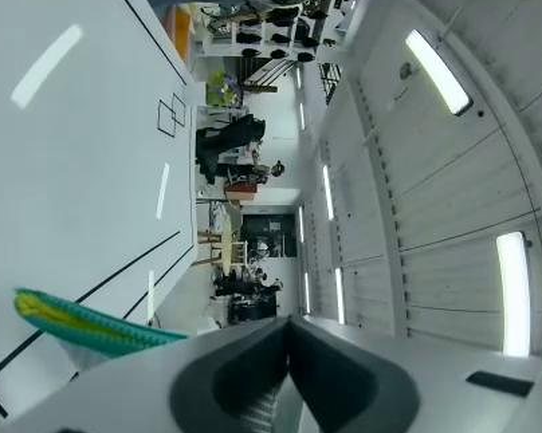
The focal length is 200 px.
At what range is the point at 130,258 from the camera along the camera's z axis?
317mm

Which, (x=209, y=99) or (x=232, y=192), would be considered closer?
(x=209, y=99)

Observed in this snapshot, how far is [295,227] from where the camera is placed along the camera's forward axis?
5.161 m

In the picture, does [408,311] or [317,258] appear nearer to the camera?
[408,311]

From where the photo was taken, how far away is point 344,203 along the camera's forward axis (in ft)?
13.889

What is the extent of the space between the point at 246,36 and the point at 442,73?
2.581 meters

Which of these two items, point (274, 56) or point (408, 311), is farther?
point (274, 56)

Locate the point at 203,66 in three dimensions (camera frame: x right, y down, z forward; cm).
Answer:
(-115.1, -249.7, 287.5)

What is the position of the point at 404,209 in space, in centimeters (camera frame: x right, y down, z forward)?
(175.2, -9.5, 236.0)

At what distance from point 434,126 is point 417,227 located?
1.195 m

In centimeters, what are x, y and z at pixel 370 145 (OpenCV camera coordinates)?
(159.2, -115.5, 294.7)

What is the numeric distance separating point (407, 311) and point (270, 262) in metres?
3.521

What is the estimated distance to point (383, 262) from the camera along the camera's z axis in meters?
2.776

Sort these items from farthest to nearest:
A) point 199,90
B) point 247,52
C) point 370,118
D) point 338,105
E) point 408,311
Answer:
point 338,105 > point 370,118 > point 247,52 > point 408,311 > point 199,90

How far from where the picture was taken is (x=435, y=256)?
1.809m

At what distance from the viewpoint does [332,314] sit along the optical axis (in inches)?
174.57

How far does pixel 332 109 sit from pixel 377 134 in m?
1.523

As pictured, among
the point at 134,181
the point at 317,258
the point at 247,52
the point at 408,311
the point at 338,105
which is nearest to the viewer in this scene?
the point at 134,181

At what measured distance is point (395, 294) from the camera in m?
2.274

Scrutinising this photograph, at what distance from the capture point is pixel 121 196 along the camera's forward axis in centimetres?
29.8

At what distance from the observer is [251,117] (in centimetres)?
200.0

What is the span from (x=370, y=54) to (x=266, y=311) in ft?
20.599

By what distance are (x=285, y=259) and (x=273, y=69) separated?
4824 millimetres
